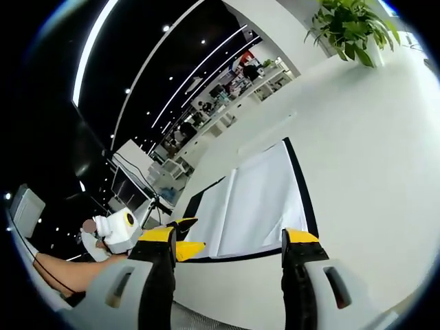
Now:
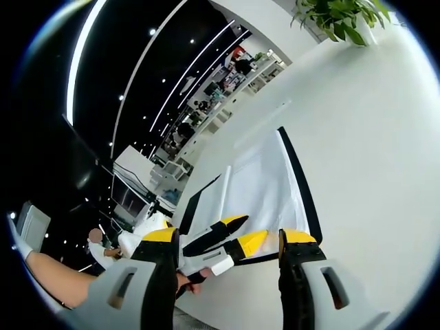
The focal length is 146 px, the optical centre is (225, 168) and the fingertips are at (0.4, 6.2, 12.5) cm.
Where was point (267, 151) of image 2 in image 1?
[273, 160]
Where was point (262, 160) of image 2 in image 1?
[268, 168]
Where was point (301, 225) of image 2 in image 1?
[301, 227]
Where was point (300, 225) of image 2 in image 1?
[300, 227]
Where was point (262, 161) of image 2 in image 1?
[268, 168]
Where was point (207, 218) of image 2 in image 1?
[210, 218]
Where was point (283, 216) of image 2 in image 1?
[285, 218]
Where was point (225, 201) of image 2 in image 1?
[229, 202]
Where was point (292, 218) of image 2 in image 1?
[294, 221]
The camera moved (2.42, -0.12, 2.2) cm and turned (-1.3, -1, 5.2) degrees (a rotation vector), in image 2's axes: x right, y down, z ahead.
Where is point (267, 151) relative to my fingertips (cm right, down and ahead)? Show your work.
Same point in image 1: (273, 160)
Lens distortion: small
With the camera's turn undone = (273, 160) rotated by (1.3, 1, -5.2) degrees = (275, 152)
Parallax in x = 275 - 267 = 8 px, too small to triangulate
Estimated depth ≈ 34.0 cm
Right of the camera ≈ 10.1 cm
Down from the camera ≈ -4.0 cm
From the fingertips = (right, down, depth) - fingertips = (10.1, -4.0, 34.0) - (0.4, 6.2, 12.5) = (9.7, -10.2, 21.5) cm
If I closed now, would that point be between the fingertips? no
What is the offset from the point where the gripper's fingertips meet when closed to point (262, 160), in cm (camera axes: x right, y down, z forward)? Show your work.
Same point in image 1: (268, 168)
Lens distortion: small
With the camera's turn undone = (268, 168) rotated by (1.3, 1, -5.2) degrees = (270, 161)
Parallax in x = 270 - 262 = 8 px, too small to triangulate
Estimated depth ≈ 33.1 cm
Right of the camera ≈ 8.6 cm
Down from the camera ≈ -1.8 cm
From the fingertips = (right, down, depth) - fingertips = (8.6, -1.8, 33.1) - (0.4, 6.2, 12.5) = (8.2, -8.0, 20.6) cm
If I closed now, would that point be between the fingertips? no
